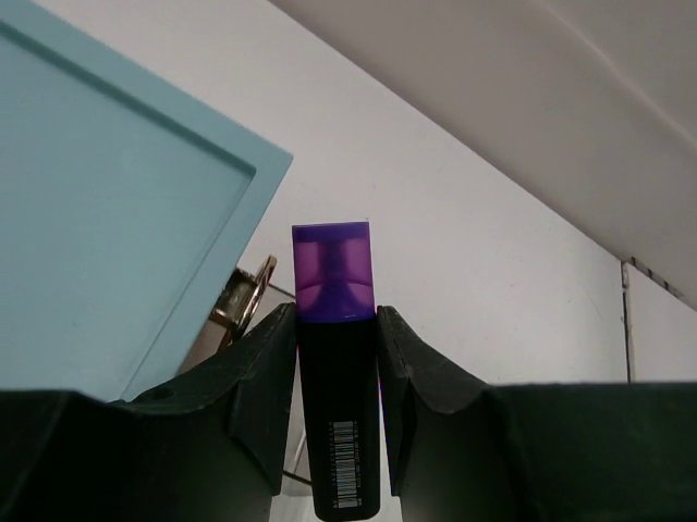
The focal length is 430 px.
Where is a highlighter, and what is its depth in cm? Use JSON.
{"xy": [334, 299], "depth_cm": 13.6}
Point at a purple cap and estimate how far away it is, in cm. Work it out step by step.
Pixel: (330, 252)
Opposite edges: (330, 224), (336, 321)
Size in pixels = √((336 − 330)² + (321 − 224)²) = 97 px
Physical size ≈ 3.1 cm
Depth = focal length × physical size / size in pixels = 430 × 3.1 / 97 = 13.7 cm
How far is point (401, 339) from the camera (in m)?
0.11
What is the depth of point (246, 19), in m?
0.39
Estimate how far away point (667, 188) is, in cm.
44.7
